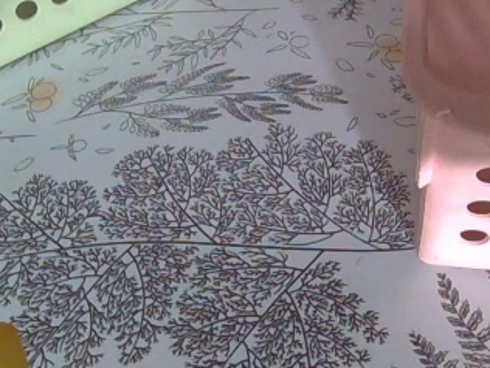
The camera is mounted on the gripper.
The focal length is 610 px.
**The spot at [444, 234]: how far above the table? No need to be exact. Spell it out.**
twenty-three millimetres

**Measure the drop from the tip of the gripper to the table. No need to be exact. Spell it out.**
eighty millimetres

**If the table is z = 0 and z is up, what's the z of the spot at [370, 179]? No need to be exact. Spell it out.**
zero millimetres

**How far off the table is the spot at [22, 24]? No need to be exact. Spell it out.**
nineteen millimetres

